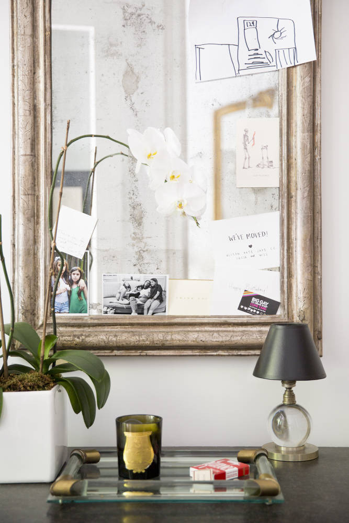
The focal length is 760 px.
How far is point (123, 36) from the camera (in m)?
1.588
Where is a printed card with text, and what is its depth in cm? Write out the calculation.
Pixel: (237, 286)
Opposite edges: (212, 295), (279, 280)
Apparent span = sqrt((279 - 212)^2 + (295 - 280)^2) = 69 px
Real span: about 14.5 cm
Depth = focal length * real span / apparent span = 760 * 14.5 / 69 = 159.7 cm
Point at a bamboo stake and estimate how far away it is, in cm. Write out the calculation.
Pixel: (52, 256)
Opposite edges: (40, 371), (69, 120)
Apparent span = sqrt((69 - 40)^2 + (371 - 120)^2) = 253 px
Real span: about 47.8 cm
Depth = focal length * real span / apparent span = 760 * 47.8 / 253 = 143.6 cm
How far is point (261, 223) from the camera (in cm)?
160.2
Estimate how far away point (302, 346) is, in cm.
144.5
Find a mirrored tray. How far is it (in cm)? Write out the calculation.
Pixel: (164, 485)
Opposite edges: (51, 493), (275, 477)
Apparent span = sqrt((275 - 51)^2 + (493 - 477)^2) = 225 px
Real span: about 38.7 cm
Depth = focal length * real span / apparent span = 760 * 38.7 / 225 = 130.7 cm
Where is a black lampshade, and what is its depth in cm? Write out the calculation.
Pixel: (289, 354)
Opposite edges: (261, 350), (320, 360)
Apparent span = sqrt((320 - 261)^2 + (360 - 350)^2) = 60 px
Real span: about 11.3 cm
Depth = focal length * real span / apparent span = 760 * 11.3 / 60 = 143.1 cm
